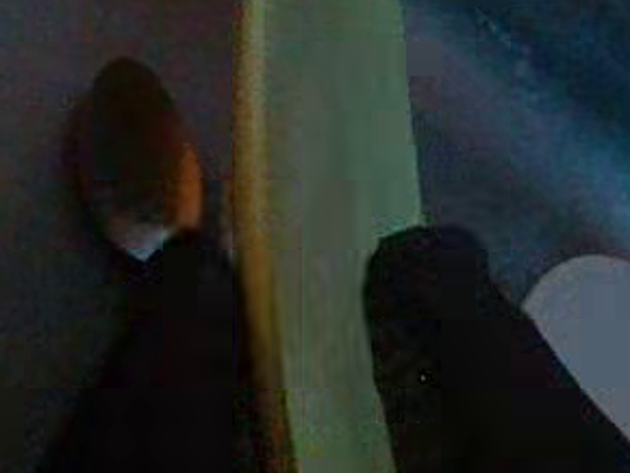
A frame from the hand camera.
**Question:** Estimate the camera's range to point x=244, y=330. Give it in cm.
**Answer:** 9.0 cm

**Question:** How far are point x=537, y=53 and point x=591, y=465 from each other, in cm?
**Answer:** 27.1 cm

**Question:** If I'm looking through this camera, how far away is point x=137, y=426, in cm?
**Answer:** 6.8 cm

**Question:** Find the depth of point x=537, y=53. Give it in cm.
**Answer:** 31.9 cm

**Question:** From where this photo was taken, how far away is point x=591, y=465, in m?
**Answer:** 0.068 m

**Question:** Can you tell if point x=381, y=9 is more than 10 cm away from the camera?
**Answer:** Yes

